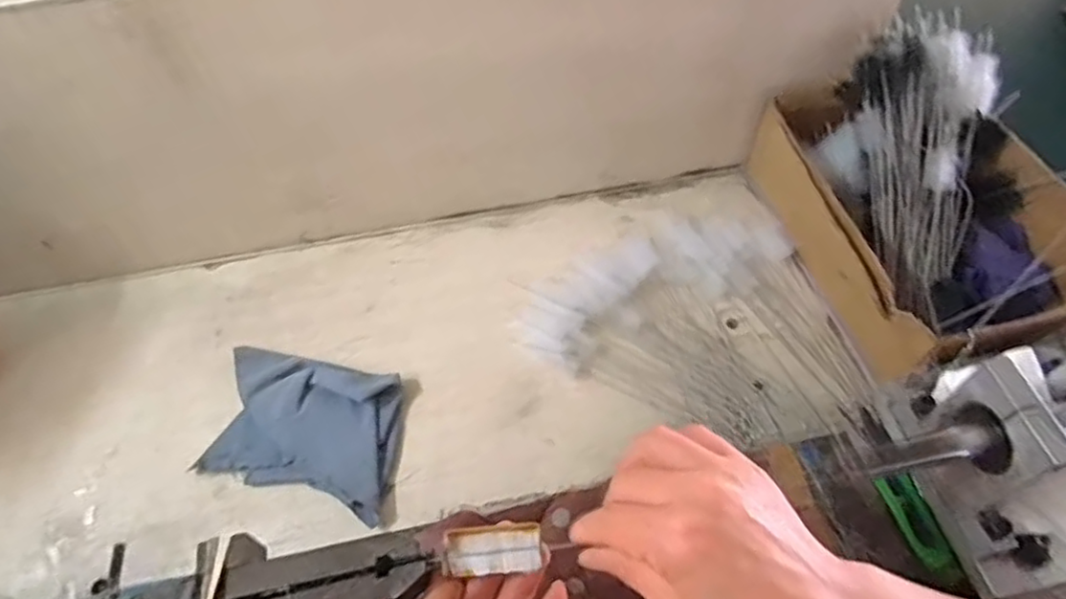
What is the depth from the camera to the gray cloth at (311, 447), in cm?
52.8
